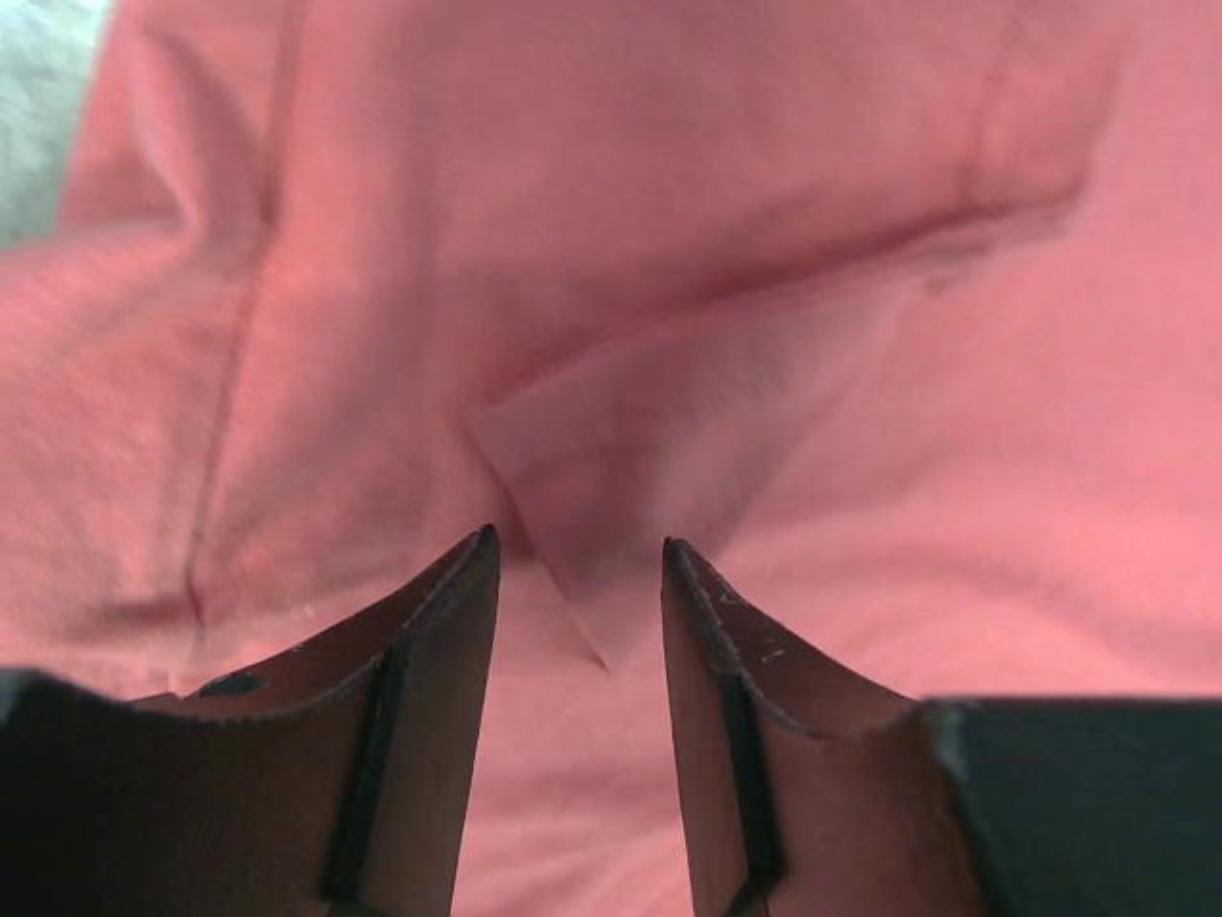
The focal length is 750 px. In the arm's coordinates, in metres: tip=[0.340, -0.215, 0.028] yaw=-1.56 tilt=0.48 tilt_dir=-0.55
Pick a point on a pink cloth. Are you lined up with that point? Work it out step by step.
Pink cloth: at (829, 291)
Where the gripper would land: (565, 519)
Error right in the picture ≈ 0.056 m
Error up in the picture ≈ 0.046 m
Picture right, in the arm's axes = (cos(yaw), sin(yaw)) = (cos(-1.56), sin(-1.56)) = (0.011, -1.000)
Picture up, in the arm's axes = (-sin(yaw), cos(yaw)) = (1.000, 0.011)
Move = error right × picture right + error up × picture up = 0.056 × (0.011, -1.000) + 0.046 × (1.000, 0.011) = (0.047, -0.055) m
Goal = tip + move = (0.340, -0.215) + (0.047, -0.055) = (0.387, -0.270) m
Distance to move = √(0.047² + (-0.055)²) = 0.072 m
Lined up (within 0.02 m)? 0.072 ≥ 0.02, so no
